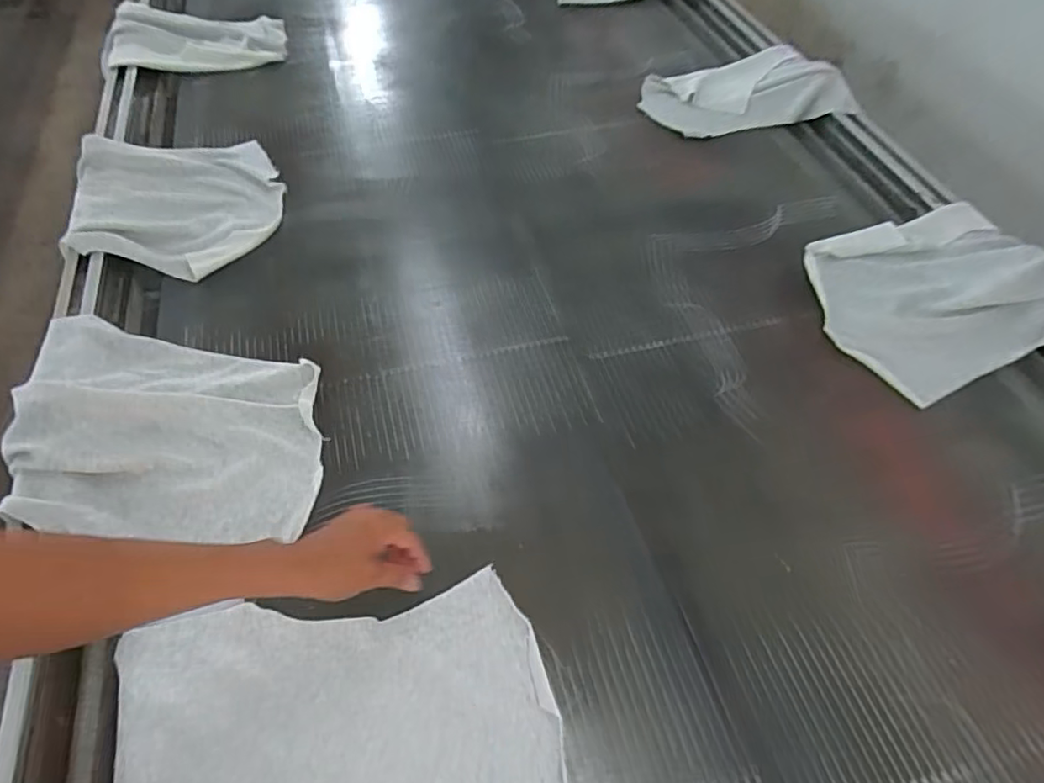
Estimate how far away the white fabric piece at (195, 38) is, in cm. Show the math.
Edge pixels: (106, 38), (287, 43)
True size ≈ 38.3 cm
Size in the image = sqrt((287 - 106)^2 + (43 - 38)^2) = 181 px
Focal length ≈ 590 px
Distance from the camera = focal length * true size / size in the image = 590 * 38.3 / 181 = 124.8 cm
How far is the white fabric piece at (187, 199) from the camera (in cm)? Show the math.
Edge pixels: (72, 203), (283, 215)
True size ≈ 33.5 cm
Size in the image = sqrt((283 - 72)^2 + (215 - 203)^2) = 211 px
Distance from the camera = focal length * true size / size in the image = 590 * 33.5 / 211 = 93.7 cm
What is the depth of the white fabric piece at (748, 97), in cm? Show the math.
Edge pixels: (641, 112), (840, 72)
True size ≈ 39.5 cm
Size in the image = sqrt((840 - 641)^2 + (112 - 72)^2) = 203 px
Distance from the camera = focal length * true size / size in the image = 590 * 39.5 / 203 = 114.8 cm
